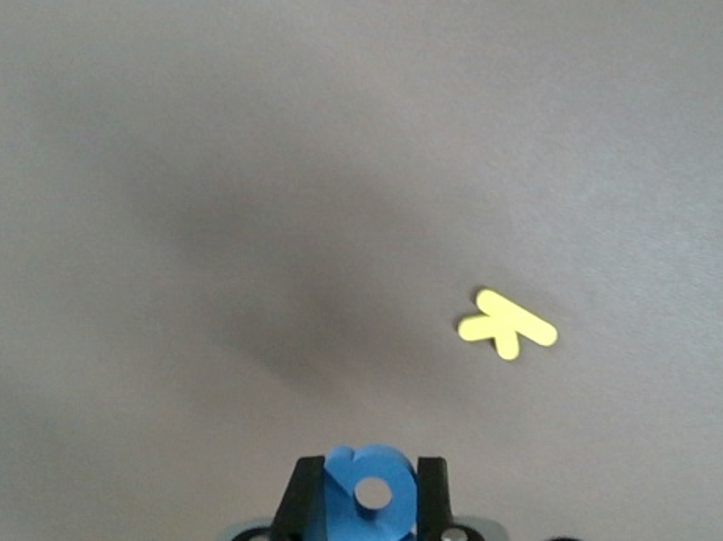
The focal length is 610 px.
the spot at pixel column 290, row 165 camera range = 9.6 inches
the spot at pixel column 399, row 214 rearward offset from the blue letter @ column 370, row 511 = 3.3 inches
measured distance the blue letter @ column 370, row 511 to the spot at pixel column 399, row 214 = 4.7 inches
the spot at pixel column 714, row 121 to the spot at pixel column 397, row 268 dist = 5.2 inches
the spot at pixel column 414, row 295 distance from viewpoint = 9.6 inches
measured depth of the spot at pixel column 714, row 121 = 8.5 inches
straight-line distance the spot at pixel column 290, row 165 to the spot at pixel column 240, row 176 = 0.8 inches
